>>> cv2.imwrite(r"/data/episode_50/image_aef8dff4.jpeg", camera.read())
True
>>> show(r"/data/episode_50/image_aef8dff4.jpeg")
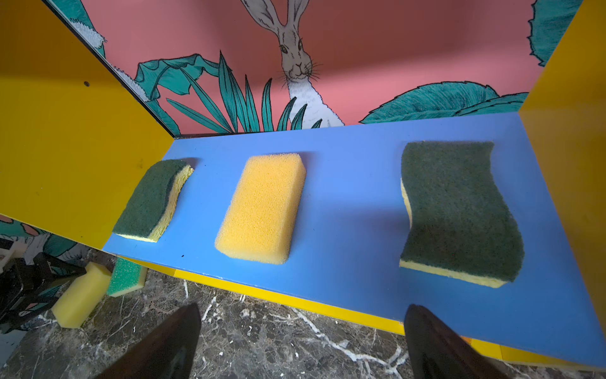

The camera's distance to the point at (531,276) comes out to 146 mm.
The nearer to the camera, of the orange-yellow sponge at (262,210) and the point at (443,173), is the point at (443,173).
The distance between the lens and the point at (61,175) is 258 mm.
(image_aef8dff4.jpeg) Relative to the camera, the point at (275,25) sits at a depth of 386 mm.
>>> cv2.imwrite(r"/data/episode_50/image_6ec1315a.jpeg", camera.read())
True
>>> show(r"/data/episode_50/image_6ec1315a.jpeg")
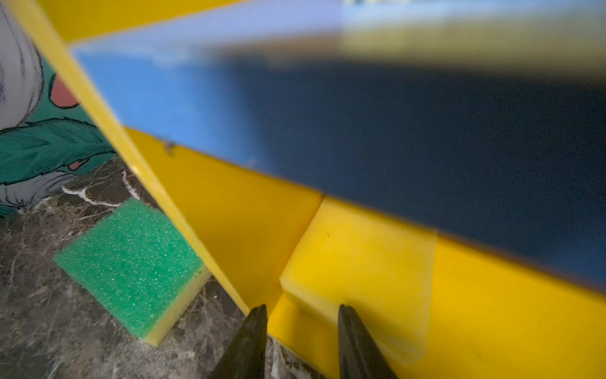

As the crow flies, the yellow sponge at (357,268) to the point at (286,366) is 68 mm.
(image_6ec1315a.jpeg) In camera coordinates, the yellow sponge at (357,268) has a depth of 111 mm.
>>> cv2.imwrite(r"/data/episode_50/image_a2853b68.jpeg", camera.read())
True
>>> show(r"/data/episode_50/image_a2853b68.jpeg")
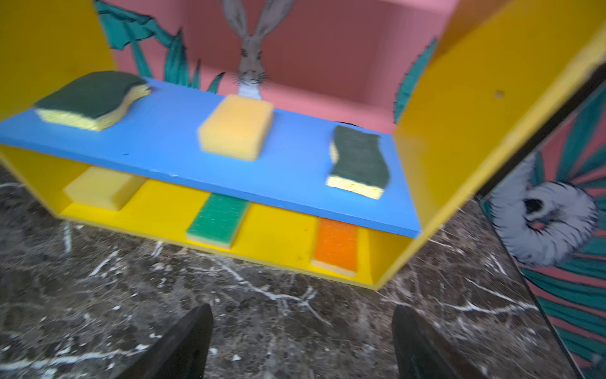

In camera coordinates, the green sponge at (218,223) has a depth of 332 mm.
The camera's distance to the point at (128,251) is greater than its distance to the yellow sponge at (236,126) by 54 mm.
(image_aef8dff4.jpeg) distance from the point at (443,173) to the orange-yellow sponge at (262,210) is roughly 165 mm
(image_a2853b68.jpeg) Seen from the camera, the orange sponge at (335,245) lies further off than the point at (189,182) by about 110 mm.
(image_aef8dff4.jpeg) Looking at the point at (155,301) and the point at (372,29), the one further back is the point at (155,301).
